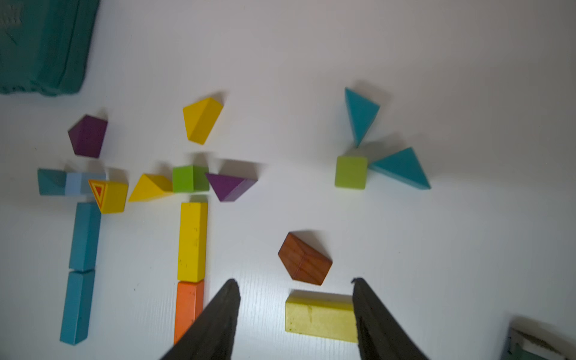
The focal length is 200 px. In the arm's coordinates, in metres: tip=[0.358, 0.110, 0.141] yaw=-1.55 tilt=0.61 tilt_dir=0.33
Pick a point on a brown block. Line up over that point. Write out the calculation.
Brown block: at (307, 265)
Spot straight below the gripper: (318, 238)
Gap right in the picture ~ -0.009 m
Gap up in the picture ~ -0.022 m
Picture right, in the arm's axes = (cos(yaw), sin(yaw)) = (cos(-1.55), sin(-1.55)) = (0.021, -1.000)
Picture up, in the arm's axes = (-sin(yaw), cos(yaw)) = (1.000, 0.021)
Move = gap right * picture right + gap up * picture up = -0.009 * (0.021, -1.000) + (-0.022) * (1.000, 0.021) = (-0.022, 0.009) m
New position = tip + move = (0.358, 0.110) + (-0.022, 0.009) = (0.336, 0.119) m
Distance to move = sqrt((-0.022)**2 + 0.009**2) = 0.024 m
Lined up before the move (within 0.02 m)? 0.024 >= 0.02, so no
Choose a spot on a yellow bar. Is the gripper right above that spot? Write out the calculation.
Yellow bar: at (193, 210)
Spot straight below the gripper: (318, 238)
Gap right in the picture ~ -0.155 m
Gap up in the picture ~ 0.027 m
Picture right, in the arm's axes = (cos(yaw), sin(yaw)) = (cos(-1.55), sin(-1.55)) = (0.021, -1.000)
Picture up, in the arm's axes = (-sin(yaw), cos(yaw)) = (1.000, 0.021)
Move = gap right * picture right + gap up * picture up = -0.155 * (0.021, -1.000) + 0.027 * (1.000, 0.021) = (0.024, 0.156) m
New position = tip + move = (0.358, 0.110) + (0.024, 0.156) = (0.382, 0.266) m
Distance to move = sqrt(0.024**2 + 0.156**2) = 0.158 m
Lined up (within 0.02 m)? 0.158 >= 0.02, so no
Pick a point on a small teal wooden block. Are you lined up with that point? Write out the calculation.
Small teal wooden block: at (81, 280)
Spot straight below the gripper: (318, 238)
Gap right in the picture ~ -0.331 m
Gap up in the picture ~ -0.066 m
Picture right, in the arm's axes = (cos(yaw), sin(yaw)) = (cos(-1.55), sin(-1.55)) = (0.021, -1.000)
Picture up, in the arm's axes = (-sin(yaw), cos(yaw)) = (1.000, 0.021)
Move = gap right * picture right + gap up * picture up = -0.331 * (0.021, -1.000) + (-0.066) * (1.000, 0.021) = (-0.073, 0.330) m
New position = tip + move = (0.358, 0.110) + (-0.073, 0.330) = (0.285, 0.440) m
Distance to move = sqrt((-0.073)**2 + 0.330**2) = 0.338 m
Lined up (within 0.02 m)? 0.338 >= 0.02, so no
